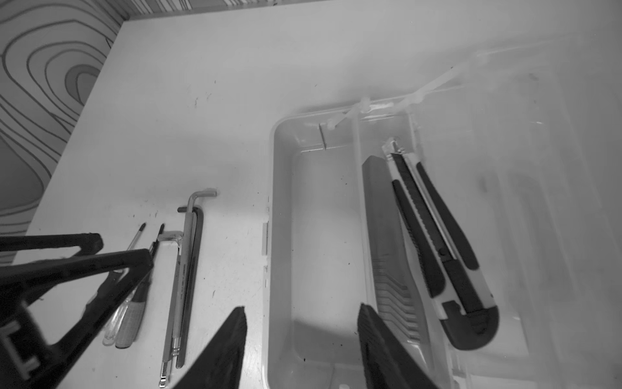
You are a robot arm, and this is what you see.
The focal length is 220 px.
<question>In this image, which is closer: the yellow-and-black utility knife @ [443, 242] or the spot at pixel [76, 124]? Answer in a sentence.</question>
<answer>The yellow-and-black utility knife @ [443, 242] is in front.</answer>
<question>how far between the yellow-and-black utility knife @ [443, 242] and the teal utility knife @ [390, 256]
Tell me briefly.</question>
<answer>Roughly 42 millimetres.</answer>
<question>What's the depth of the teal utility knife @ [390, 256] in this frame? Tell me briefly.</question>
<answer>Roughly 173 millimetres from the viewpoint.</answer>
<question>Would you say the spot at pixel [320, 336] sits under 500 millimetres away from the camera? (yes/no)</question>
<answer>yes</answer>
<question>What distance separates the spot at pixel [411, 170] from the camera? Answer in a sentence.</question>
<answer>I'd estimate 193 millimetres.</answer>
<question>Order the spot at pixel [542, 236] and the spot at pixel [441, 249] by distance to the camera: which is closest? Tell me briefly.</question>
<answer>Going with the spot at pixel [441, 249].</answer>
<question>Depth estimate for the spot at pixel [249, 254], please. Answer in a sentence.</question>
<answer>The depth is 302 millimetres.</answer>
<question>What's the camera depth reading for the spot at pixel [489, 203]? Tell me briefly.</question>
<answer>Roughly 246 millimetres from the viewpoint.</answer>
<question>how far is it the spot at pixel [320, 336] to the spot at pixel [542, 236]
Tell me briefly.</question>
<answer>roughly 256 millimetres</answer>
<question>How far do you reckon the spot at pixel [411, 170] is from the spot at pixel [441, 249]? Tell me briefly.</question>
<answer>Estimated: 65 millimetres.</answer>
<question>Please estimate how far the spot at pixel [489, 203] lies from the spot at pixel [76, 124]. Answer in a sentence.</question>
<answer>I'd say 835 millimetres.</answer>
